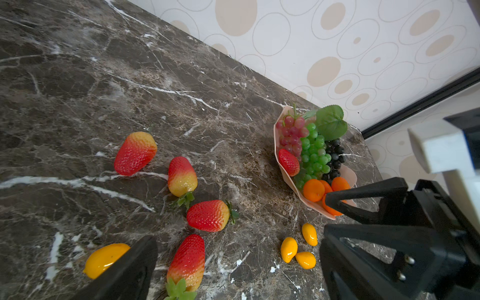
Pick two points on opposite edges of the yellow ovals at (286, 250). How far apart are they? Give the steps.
Actual size ≈ 3.6 cm
Edge pixels: (281, 257), (295, 240)
Size in pixels = √((295 - 281)² + (257 - 240)²) = 22 px
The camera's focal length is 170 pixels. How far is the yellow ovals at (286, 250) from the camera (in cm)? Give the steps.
Depth = focal length · actual size / size in pixels = 170 · 3.6 / 22 = 27.8 cm
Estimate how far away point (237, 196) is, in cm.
30.0
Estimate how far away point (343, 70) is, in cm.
55.9
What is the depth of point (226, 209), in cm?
24.7
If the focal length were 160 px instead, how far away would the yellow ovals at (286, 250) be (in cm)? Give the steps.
Depth = focal length · actual size / size in pixels = 160 · 3.6 / 22 = 26.2 cm
